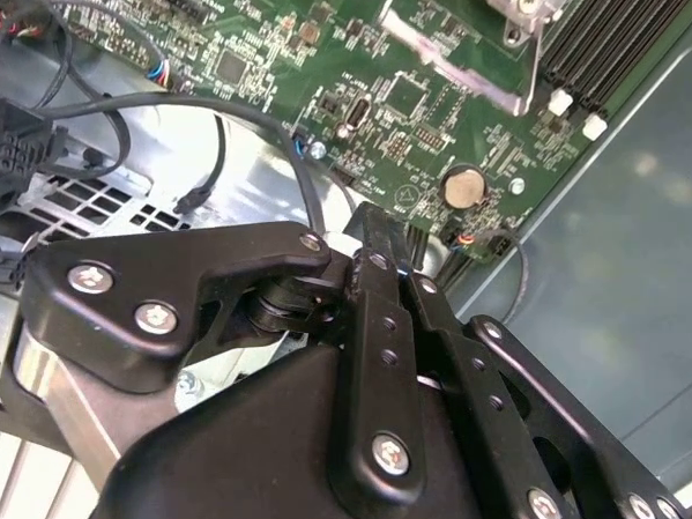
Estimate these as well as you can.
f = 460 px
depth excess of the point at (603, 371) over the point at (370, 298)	18.8 centimetres.
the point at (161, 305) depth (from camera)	7.1 centimetres.
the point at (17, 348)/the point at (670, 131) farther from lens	The point at (670, 131).
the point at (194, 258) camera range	8.5 centimetres.
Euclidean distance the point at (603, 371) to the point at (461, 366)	24.4 centimetres.
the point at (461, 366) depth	9.2 centimetres.
